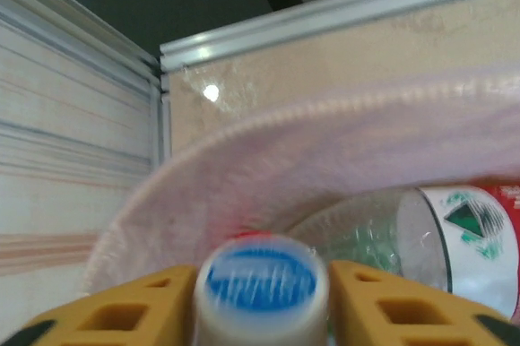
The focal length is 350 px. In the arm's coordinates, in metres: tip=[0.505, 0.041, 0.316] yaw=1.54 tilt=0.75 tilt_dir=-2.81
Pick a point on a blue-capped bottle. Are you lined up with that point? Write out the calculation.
Blue-capped bottle: at (261, 282)
Where the gripper would land if it went straight down: (260, 276)
Error right in the image ~ 0.007 m
Error up in the image ~ 0.001 m
Image right, in the arm's axes = (cos(yaw), sin(yaw)) = (cos(1.54), sin(1.54)) = (0.031, 1.000)
Image up, in the arm's axes = (-sin(yaw), cos(yaw)) = (-1.000, 0.031)
Move = error right * image right + error up * image up = 0.007 * (0.031, 1.000) + 0.001 * (-1.000, 0.031) = (-0.001, 0.007) m
Target = tip + move = (0.505, 0.041) + (-0.001, 0.007) = (0.504, 0.048) m
Length of the move = sqrt((-0.001)**2 + 0.007**2) = 0.007 m
Lined up (within 0.02 m)? 0.007 < 0.02, so yes
